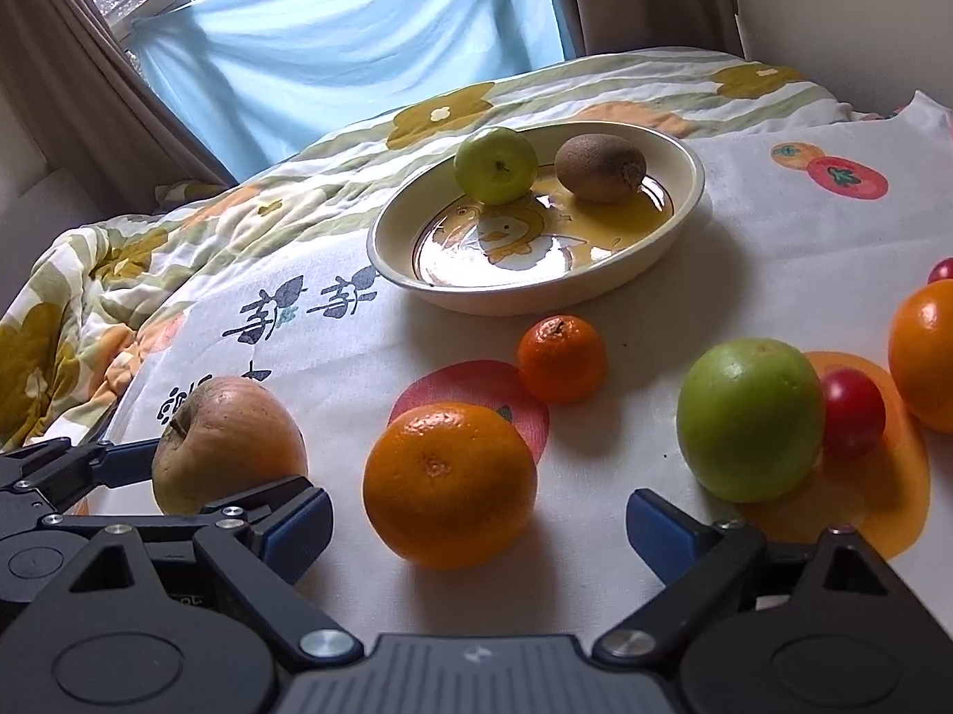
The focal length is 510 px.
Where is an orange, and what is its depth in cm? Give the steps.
Position in the image: (452, 477)
Edge pixels: (362, 485), (536, 485)
Size in the image = 536 − 362 = 174 px
Actual size ≈ 5.7 cm
Depth = focal length × actual size ÷ size in the image = 510 × 5.7 ÷ 174 = 16.7 cm
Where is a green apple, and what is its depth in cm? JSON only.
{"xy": [750, 411], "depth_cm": 13.9}
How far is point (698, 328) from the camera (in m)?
0.219
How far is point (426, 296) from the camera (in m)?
0.253
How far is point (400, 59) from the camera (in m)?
1.363
